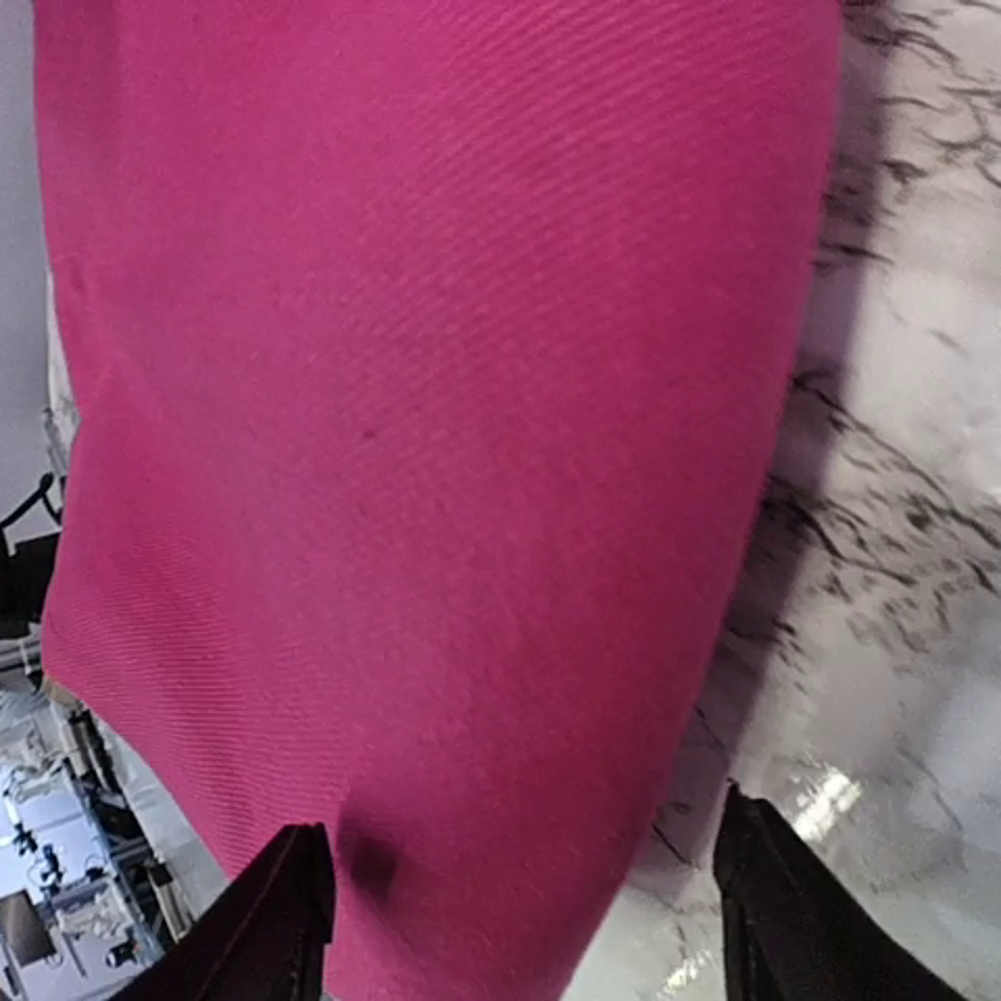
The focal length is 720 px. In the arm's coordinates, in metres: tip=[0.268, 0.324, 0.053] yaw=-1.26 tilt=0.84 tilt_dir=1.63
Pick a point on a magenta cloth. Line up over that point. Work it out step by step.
Magenta cloth: at (430, 282)
Spot straight below the gripper: (508, 859)
Offset right in the image: about -0.008 m
Offset up in the image: about 0.077 m
Image right, in the arm's axes = (cos(yaw), sin(yaw)) = (cos(-1.26), sin(-1.26)) = (0.306, -0.952)
Image up, in the arm's axes = (-sin(yaw), cos(yaw)) = (0.952, 0.306)
Move = offset right * image right + offset up * image up = -0.008 * (0.306, -0.952) + 0.077 * (0.952, 0.306) = (0.071, 0.031) m
Target = tip + move = (0.268, 0.324) + (0.071, 0.031) = (0.339, 0.355) m
Distance to move = sqrt(0.071^2 + 0.031^2) = 0.077 m
Lined up to begin with (within 0.02 m)? 0.077 >= 0.02, so no
